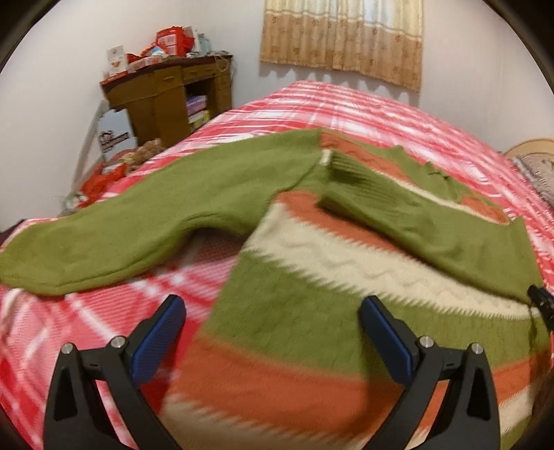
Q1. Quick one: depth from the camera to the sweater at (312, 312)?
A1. 10.4 centimeters.

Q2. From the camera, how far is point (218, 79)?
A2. 150.2 centimeters.

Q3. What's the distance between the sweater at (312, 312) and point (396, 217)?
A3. 11.6 centimeters.

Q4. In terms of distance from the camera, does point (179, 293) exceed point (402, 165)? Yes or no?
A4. No.

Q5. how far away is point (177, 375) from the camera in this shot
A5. 8.0 centimeters.

